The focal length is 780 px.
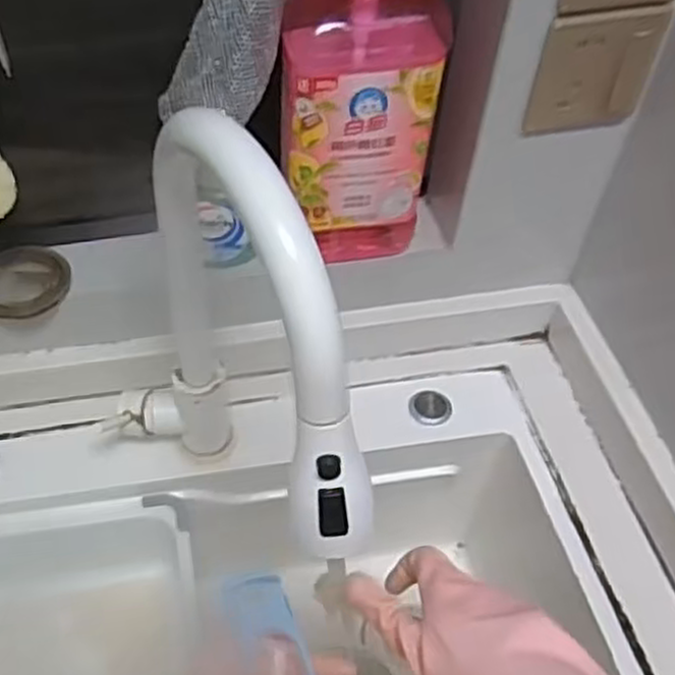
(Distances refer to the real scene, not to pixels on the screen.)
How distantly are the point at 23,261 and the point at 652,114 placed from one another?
598 mm

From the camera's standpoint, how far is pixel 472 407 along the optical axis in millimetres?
748

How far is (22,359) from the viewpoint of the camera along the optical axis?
0.700 meters

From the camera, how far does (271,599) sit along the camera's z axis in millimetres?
483

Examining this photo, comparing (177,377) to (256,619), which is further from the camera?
(177,377)

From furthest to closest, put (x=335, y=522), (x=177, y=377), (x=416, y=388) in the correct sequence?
1. (x=416, y=388)
2. (x=177, y=377)
3. (x=335, y=522)

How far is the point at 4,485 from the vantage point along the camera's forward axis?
2.247ft

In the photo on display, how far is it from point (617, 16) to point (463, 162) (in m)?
0.141

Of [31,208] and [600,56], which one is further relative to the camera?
[31,208]

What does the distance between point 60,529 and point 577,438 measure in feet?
1.632

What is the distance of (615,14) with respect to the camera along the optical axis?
0.589 m

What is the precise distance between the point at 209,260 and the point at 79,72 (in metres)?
0.253

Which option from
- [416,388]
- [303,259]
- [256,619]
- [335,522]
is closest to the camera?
[303,259]

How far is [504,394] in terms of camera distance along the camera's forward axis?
0.762 metres

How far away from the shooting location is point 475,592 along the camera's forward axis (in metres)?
0.466

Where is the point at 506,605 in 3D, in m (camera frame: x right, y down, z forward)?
(0.096, 0.155, 0.455)

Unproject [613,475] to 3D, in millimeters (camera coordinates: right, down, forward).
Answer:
(235, 123, 709)

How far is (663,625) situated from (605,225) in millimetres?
345

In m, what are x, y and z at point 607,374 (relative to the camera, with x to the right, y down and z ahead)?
(0.230, 0.035, 0.719)

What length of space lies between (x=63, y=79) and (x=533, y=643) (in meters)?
0.567

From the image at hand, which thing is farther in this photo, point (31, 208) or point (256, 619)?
point (31, 208)

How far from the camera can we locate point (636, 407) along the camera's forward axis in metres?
0.696

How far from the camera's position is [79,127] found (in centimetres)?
68.8
